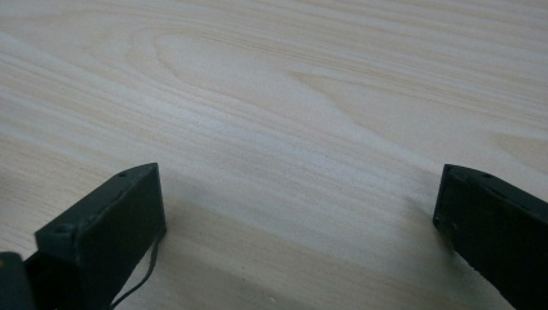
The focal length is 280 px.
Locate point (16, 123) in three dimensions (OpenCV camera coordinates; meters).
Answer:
(-0.108, -0.013, 0.117)

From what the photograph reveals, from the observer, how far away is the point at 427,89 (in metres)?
0.123

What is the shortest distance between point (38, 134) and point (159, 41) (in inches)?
2.62

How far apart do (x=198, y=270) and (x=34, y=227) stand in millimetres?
60

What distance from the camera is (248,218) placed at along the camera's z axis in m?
0.098

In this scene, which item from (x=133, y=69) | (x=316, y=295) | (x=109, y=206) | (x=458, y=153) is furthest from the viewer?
(x=133, y=69)

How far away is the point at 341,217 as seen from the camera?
0.098 meters

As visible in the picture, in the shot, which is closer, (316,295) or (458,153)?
(316,295)

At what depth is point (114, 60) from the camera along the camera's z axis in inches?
5.21

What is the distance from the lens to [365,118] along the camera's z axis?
0.384 ft

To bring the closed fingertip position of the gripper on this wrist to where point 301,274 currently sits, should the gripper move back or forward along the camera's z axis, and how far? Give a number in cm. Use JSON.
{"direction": "back", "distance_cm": 2.3}

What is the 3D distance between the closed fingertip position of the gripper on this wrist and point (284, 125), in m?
0.019

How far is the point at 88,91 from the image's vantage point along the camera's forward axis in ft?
0.408

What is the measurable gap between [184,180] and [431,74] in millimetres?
117

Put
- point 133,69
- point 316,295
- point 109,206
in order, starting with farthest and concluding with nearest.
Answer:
point 133,69 > point 316,295 > point 109,206

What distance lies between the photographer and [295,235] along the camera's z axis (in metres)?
0.095

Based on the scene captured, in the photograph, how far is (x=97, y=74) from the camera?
0.422 ft

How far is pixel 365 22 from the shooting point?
0.143 m

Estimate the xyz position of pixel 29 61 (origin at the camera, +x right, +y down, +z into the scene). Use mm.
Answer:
(-116, -44, 133)

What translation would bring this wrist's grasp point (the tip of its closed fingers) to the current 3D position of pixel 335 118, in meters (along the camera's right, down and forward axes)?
(0.017, -0.022, 0.005)

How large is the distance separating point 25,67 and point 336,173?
0.150 meters

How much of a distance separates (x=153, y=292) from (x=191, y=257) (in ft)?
0.049

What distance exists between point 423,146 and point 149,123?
11.1cm

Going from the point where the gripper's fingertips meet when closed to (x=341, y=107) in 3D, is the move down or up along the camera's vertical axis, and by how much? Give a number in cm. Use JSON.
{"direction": "up", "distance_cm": 2.6}

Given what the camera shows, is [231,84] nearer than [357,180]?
No

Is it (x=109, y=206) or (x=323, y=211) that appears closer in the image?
(x=109, y=206)

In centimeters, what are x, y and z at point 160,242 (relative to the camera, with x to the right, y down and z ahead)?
(-3.8, 3.0, 9.5)
